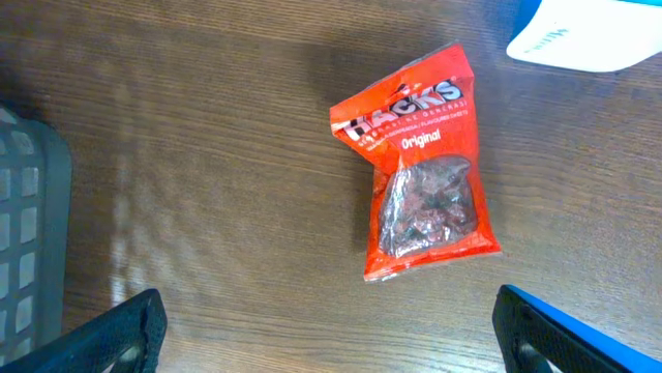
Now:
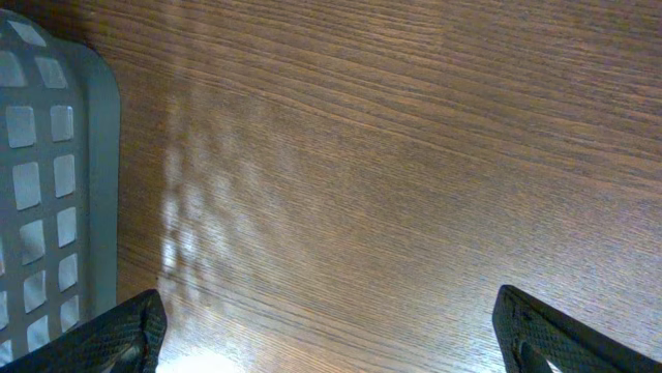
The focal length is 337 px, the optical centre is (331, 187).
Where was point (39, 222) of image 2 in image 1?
[6, 265]
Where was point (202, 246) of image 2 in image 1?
[150, 276]
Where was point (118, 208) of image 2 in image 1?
[66, 256]
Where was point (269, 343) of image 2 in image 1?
[215, 352]
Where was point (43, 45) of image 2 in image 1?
[14, 122]
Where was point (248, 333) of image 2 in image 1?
[196, 347]
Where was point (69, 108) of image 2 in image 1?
[36, 169]
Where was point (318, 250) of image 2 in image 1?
[248, 261]
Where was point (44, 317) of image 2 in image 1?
[2, 356]
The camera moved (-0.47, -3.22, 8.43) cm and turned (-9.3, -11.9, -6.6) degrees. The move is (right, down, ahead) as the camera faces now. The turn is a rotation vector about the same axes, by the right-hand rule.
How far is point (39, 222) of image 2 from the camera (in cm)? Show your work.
Same point in image 1: (6, 265)
Lens distortion: small
With the camera's turn undone = (6, 265) rotated by (9.3, 11.9, 6.6) degrees = (121, 174)
Parallax in x = 121 - 39 = 82 px
Pixels from centre = 121 - 331 = -210 px
Depth = (focal length * move right - pixels from centre * move ahead) / parallax = (337 * (-0.47) - (-210) * 8.43) / 82 = (-158.39 - (-1770.3)) / 82 = 1611.91 / 82 = 19.7 cm
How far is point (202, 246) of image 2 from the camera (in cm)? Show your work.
Same point in image 1: (150, 276)
Lens distortion: small
With the camera's turn undone = (150, 276) rotated by (9.3, 11.9, 6.6) degrees = (230, 199)
Parallax in y = 199 - 246 = -47 px
Pixels from centre = 199 - 187 = 12 px
Depth = (focal length * move down - pixels from centre * move ahead) / parallax = (337 * (-3.22) - 12 * 8.43) / (-47) = (-1085.14 - 101.16) / (-47) = -1186.3 / (-47) = 25.2 cm
